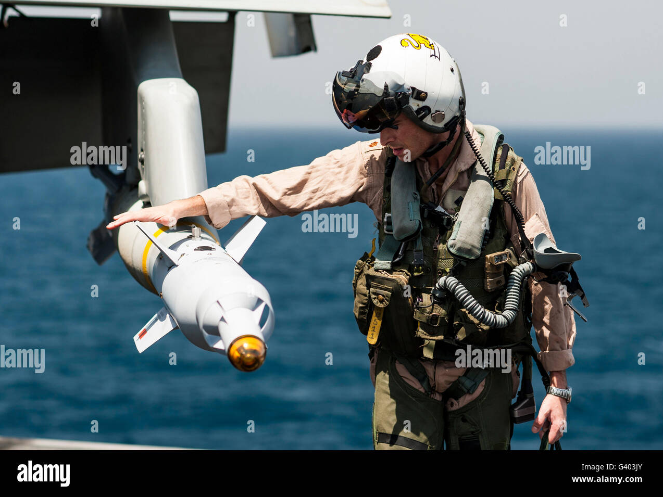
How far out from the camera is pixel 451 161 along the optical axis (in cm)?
534

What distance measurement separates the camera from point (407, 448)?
5.34 meters

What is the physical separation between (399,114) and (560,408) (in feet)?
6.66

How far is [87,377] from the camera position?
69.6 metres

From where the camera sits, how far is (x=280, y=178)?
5374 mm

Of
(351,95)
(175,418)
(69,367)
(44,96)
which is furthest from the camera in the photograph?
(69,367)

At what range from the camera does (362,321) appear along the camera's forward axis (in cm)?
552

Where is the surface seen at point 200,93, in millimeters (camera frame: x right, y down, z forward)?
(-1487, -1759, 9833)

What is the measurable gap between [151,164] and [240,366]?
292cm

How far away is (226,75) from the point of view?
9.95m

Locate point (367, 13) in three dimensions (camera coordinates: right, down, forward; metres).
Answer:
(0.31, -2.00, 7.38)

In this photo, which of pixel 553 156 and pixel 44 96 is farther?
pixel 44 96

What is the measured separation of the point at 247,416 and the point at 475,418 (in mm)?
55884

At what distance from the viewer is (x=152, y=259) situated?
19.3 ft

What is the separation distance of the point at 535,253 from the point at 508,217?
1.11ft

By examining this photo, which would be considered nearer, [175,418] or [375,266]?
[375,266]

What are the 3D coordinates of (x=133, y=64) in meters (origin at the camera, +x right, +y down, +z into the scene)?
(-1.72, -1.59, 7.47)

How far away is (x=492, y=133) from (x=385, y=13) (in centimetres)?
247

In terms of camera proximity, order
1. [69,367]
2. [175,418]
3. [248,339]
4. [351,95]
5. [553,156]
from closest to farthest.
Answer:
[248,339], [351,95], [553,156], [175,418], [69,367]

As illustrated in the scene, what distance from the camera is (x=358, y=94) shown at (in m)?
5.02

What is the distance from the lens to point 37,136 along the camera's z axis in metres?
8.95

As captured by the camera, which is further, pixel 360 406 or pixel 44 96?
pixel 360 406

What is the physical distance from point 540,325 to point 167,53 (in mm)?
4069
